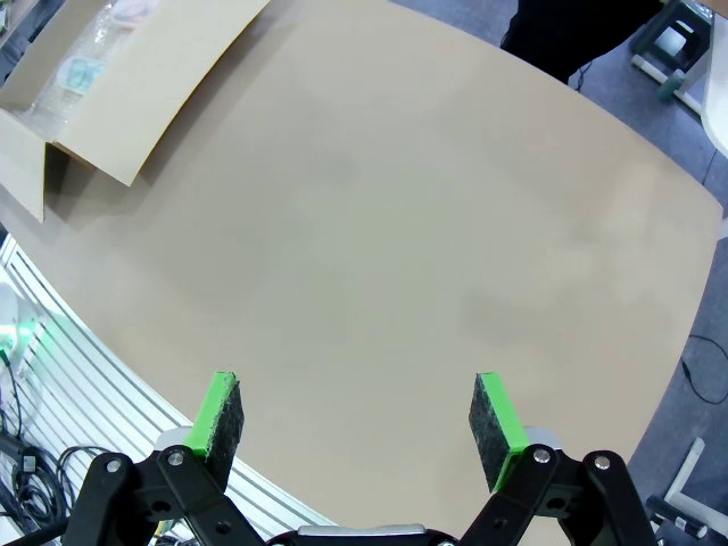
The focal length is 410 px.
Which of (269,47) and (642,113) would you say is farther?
(642,113)

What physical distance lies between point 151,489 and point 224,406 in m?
0.038

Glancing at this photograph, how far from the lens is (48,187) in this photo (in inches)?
19.69

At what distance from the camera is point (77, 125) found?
1.367 feet

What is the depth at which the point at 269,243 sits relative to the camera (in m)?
0.445

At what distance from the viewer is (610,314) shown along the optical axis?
409 millimetres

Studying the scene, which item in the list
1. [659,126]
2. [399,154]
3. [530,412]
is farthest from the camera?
[659,126]

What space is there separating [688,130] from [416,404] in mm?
1777

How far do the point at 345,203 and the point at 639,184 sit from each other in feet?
1.215

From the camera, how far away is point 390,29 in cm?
48.0

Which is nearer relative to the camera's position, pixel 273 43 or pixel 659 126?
pixel 273 43

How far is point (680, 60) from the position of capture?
1255mm

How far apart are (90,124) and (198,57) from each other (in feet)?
0.544

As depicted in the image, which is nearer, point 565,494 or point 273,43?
point 565,494

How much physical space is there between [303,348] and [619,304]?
14.22 inches

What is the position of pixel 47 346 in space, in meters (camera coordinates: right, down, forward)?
(-0.586, 0.121, 0.592)

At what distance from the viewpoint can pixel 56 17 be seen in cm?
46.3

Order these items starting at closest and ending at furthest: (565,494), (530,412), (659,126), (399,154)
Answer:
(565,494)
(530,412)
(399,154)
(659,126)

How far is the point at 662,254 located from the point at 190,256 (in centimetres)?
57.5

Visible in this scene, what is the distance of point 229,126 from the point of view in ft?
1.560

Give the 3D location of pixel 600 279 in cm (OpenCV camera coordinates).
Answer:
(26.7, -0.2, 41.6)

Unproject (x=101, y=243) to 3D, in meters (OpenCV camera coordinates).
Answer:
(-0.354, -0.049, 0.475)

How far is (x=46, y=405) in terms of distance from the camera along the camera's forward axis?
580 millimetres
